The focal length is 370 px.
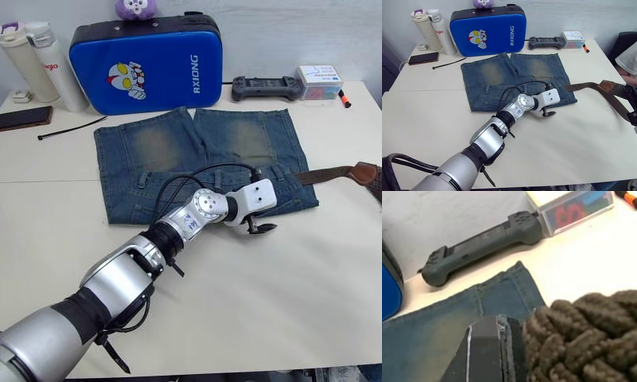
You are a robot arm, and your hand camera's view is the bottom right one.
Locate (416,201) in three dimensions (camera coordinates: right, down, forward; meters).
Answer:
(-0.168, -0.151, 0.675)

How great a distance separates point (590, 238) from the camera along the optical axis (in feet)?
1.903

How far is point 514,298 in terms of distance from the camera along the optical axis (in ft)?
1.711

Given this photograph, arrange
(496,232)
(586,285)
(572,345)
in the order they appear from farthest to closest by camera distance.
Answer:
(496,232) > (586,285) > (572,345)

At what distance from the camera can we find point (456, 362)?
2.83 inches

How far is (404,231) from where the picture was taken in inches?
27.28

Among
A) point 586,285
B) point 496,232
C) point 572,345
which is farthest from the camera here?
point 496,232

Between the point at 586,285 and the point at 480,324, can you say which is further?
the point at 586,285

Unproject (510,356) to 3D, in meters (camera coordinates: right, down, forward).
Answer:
(0.000, 0.013, 0.069)

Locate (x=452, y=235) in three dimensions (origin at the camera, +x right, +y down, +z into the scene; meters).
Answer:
(-0.108, -0.096, 0.709)

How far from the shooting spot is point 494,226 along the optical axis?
2.340ft

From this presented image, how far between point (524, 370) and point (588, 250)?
50.5 centimetres

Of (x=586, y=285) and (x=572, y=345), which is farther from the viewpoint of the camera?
(x=586, y=285)

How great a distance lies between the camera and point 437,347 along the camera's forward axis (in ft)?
1.631

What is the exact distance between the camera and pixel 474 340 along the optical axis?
0.073 meters

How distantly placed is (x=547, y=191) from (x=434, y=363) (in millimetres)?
353

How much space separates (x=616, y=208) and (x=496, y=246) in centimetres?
20.9

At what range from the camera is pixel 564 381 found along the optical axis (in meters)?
0.065

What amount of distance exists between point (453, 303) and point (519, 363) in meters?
0.516

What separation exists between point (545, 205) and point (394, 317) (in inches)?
12.40

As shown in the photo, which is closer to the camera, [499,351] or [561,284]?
[499,351]

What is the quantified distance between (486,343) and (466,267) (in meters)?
0.607

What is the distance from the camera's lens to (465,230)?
709mm
